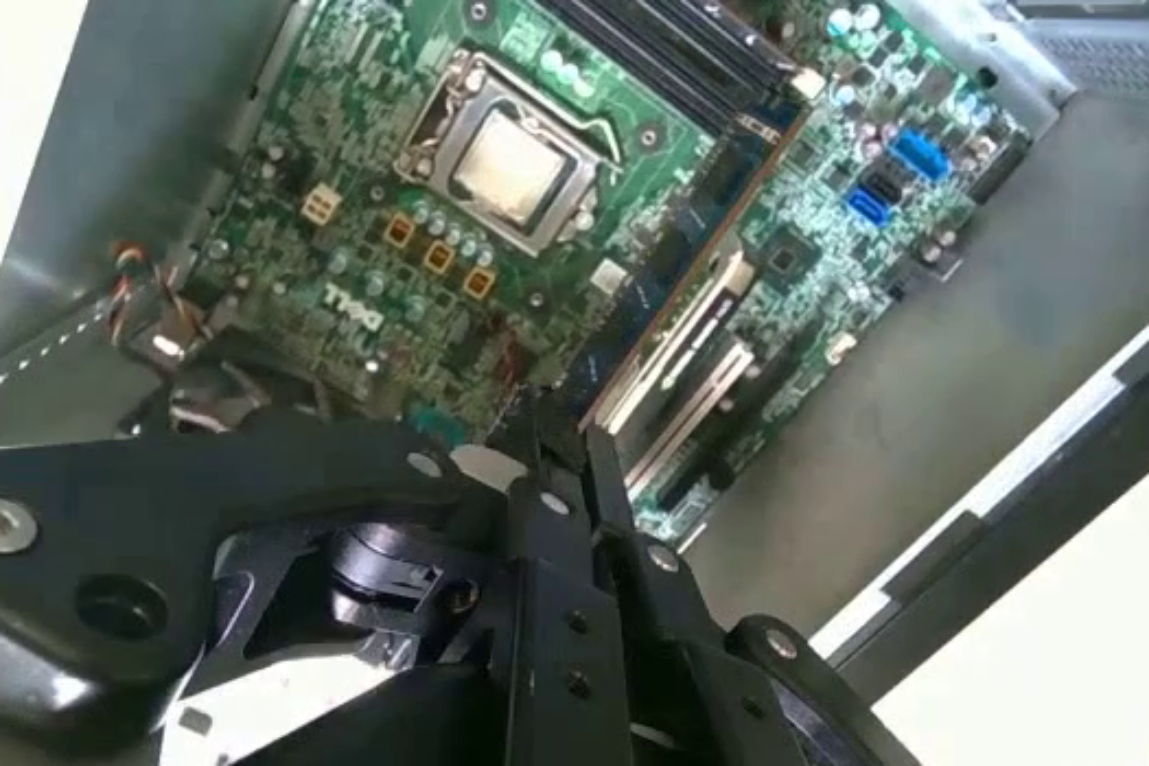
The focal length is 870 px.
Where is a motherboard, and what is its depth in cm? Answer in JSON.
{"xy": [637, 189], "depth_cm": 33.2}
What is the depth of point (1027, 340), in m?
0.269
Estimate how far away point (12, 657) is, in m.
0.062
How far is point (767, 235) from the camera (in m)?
0.339
